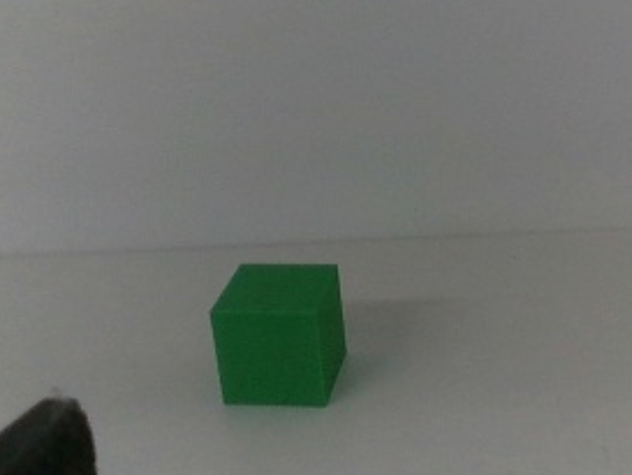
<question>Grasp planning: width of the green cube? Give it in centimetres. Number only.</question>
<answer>6.4</answer>
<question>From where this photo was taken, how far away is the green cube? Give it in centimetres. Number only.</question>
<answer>47.9</answer>
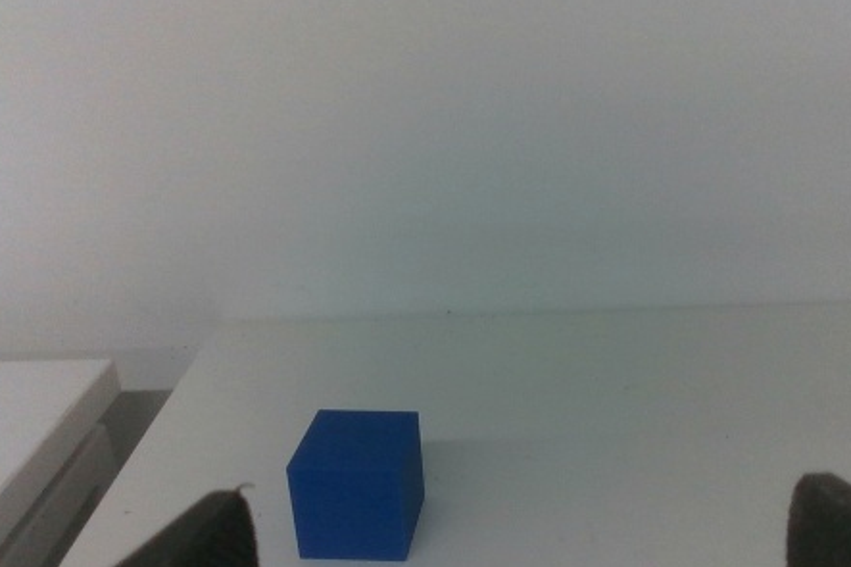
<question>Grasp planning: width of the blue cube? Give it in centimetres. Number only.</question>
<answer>6.6</answer>
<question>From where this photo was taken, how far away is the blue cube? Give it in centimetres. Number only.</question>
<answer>38.4</answer>
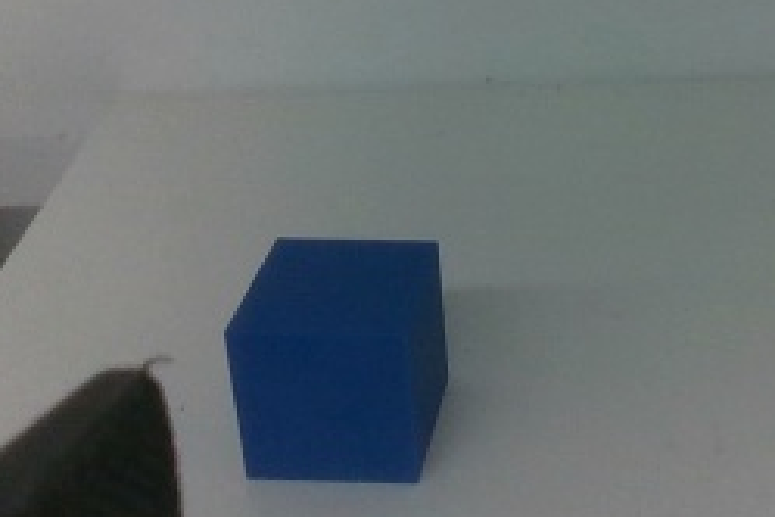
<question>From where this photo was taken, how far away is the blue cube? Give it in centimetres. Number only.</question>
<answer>38.4</answer>
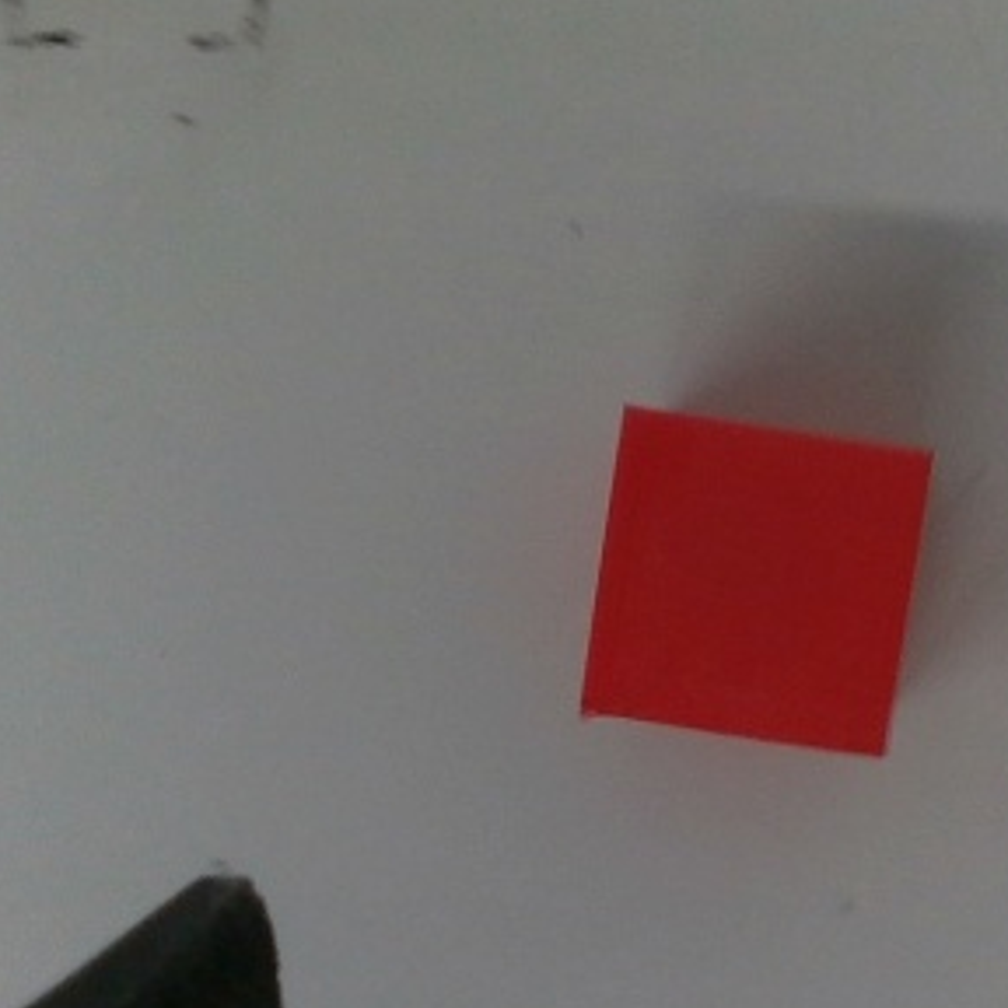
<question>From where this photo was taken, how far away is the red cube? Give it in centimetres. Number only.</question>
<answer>25.2</answer>
